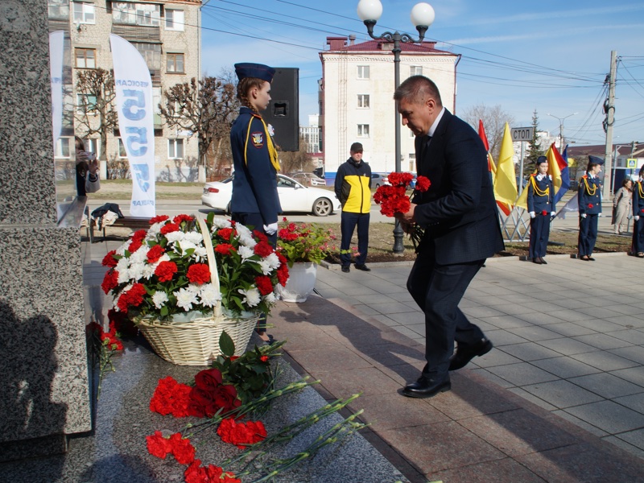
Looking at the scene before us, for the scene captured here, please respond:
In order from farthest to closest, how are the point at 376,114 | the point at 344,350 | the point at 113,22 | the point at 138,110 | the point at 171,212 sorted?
the point at 376,114 > the point at 113,22 > the point at 171,212 > the point at 138,110 > the point at 344,350

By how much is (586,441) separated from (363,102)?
53025 millimetres

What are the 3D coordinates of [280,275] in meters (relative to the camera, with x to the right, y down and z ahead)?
(-0.28, 0.23, 4.03)

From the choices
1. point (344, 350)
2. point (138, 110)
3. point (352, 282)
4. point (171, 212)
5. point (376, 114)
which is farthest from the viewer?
point (376, 114)

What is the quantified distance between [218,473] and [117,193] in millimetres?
27508

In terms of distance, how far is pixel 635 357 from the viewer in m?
5.41

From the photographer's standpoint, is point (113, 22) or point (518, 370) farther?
point (113, 22)

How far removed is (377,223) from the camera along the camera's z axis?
18830mm

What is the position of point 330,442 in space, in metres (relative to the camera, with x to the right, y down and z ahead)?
(0.04, 0.88, 2.63)

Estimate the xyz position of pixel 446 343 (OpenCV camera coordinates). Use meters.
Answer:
(0.78, 0.63, 3.72)

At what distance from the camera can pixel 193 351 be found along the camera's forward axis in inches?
144

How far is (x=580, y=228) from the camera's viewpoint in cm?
1190

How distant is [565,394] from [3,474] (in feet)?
12.0

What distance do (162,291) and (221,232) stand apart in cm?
56

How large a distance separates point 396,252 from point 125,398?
8962mm

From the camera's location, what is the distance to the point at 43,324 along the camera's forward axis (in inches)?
99.5

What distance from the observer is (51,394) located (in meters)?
2.58

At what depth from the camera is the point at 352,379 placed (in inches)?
158

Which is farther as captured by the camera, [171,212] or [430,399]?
[171,212]

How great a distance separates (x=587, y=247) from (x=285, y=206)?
11.7 meters

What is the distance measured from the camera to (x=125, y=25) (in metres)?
44.8

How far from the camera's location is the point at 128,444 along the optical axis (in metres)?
2.66
